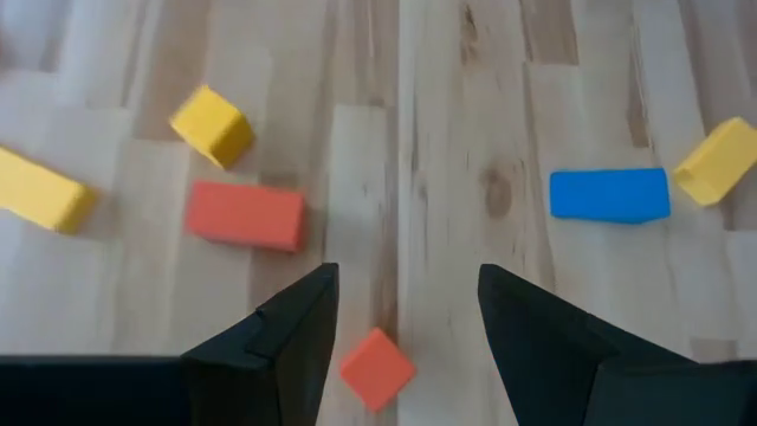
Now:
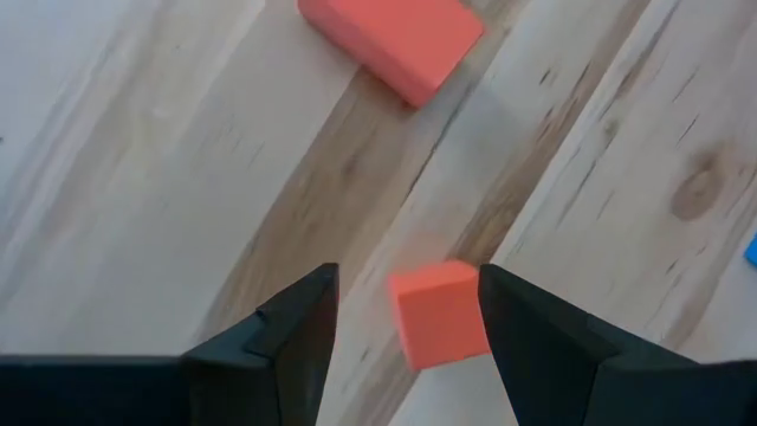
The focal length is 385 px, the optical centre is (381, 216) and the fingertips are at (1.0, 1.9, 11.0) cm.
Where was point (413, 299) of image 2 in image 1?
[351, 368]
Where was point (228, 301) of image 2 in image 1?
out of view
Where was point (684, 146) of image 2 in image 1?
[472, 172]
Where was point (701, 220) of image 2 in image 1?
[512, 210]
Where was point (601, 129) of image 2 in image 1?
[417, 196]
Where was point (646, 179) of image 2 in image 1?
[462, 207]
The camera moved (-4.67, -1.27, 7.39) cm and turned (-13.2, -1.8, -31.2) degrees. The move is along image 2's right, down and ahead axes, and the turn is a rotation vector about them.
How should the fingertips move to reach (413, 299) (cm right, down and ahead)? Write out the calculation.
In image 1: (351, 368)
Lens distortion: small
Corrected for the turn = (351, 368) rotated by (13.2, 1.8, 31.2) degrees = (317, 245)
Parallax in x = 317 - 413 = -96 px
Pixels from centre = 317 - 381 = -64 px
Depth = (focal length * move right - pixels from centre * move ahead) / parallax = (385 * (-4.67) - (-64) * 7.39) / (-96) = (-1797.95 - (-472.96)) / (-96) = -1324.99 / (-96) = 13.8 cm
Right of the camera = (x - centre x) * depth / focal length = (413 - 381) * 13.8 / 385 = 1.1 cm
Down from the camera = (y - centre y) * depth / focal length = (299 - 216) * 13.8 / 385 = 3.0 cm
From the fingertips = (right, down, depth) - fingertips = (1.1, 3.0, 13.8) - (1.0, 1.9, 11.0) = (0.1, 1.1, 2.8) cm
Between the fingers? no
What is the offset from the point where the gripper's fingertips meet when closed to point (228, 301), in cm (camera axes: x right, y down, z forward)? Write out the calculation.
In image 1: out of view, so can't triangulate
Depth by eye: about 15.3 cm
Right of the camera = (x - centre x) * depth / focal length = (228 - 381) * 15.3 / 385 = -6.1 cm
Down from the camera = (y - centre y) * depth / focal length = (301 - 216) * 15.3 / 385 = 3.4 cm
From the fingertips = (right, down, depth) - fingertips = (-6.1, 3.4, 15.3) - (1.0, 1.9, 11.0) = (-7.1, 1.5, 4.3) cm
Between the fingers? no
